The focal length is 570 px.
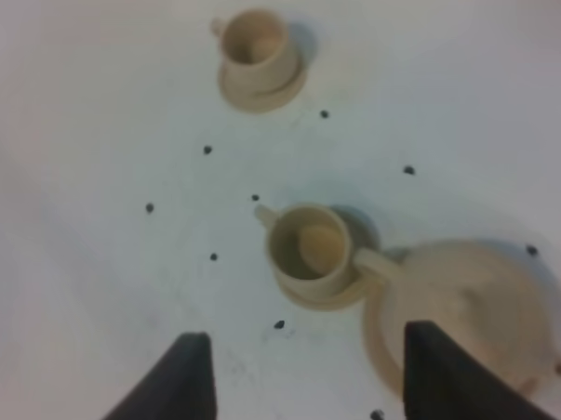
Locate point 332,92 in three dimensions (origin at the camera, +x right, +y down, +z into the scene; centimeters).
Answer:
(4.0, -8.9, 43.1)

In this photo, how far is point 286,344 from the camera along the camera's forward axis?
0.37 m

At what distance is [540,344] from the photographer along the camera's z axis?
302 millimetres

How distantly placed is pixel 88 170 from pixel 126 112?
5.7 centimetres

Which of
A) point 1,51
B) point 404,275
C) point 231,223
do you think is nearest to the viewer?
point 404,275

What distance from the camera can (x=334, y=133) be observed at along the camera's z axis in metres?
0.42

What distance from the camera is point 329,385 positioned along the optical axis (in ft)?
1.16

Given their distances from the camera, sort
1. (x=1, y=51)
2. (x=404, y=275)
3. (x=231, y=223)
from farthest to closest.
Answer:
(x=1, y=51)
(x=231, y=223)
(x=404, y=275)

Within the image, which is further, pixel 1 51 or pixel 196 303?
pixel 1 51

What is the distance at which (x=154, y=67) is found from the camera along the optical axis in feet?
1.57

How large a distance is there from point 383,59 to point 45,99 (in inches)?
11.36

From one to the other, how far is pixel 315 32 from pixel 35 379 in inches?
13.18

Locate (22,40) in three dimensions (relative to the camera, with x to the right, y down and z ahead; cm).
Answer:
(-23.6, -15.5, 52.4)

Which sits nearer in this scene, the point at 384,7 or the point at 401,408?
the point at 401,408

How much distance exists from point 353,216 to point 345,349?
0.297 ft

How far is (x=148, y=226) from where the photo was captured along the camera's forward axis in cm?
42.8

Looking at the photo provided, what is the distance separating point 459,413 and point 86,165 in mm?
422

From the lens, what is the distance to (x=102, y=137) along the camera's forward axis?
0.47 m

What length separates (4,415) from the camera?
0.40 meters

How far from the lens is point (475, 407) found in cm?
8.3

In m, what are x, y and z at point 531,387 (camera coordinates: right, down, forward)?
(0.141, 0.100, 0.322)

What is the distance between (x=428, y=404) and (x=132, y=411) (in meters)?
0.05
